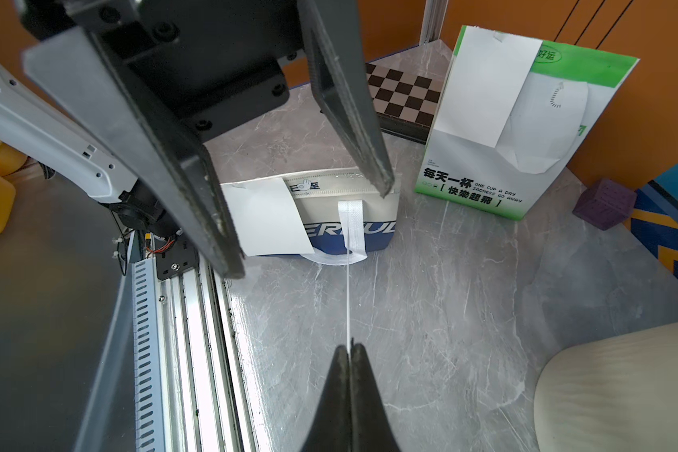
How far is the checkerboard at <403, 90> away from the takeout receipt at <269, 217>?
47.9 centimetres
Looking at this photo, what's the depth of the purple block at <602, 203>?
46.2 centimetres
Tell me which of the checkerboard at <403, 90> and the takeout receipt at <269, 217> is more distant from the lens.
the checkerboard
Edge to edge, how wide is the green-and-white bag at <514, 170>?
19.9 centimetres
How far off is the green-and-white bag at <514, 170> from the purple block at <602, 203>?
18.5 centimetres
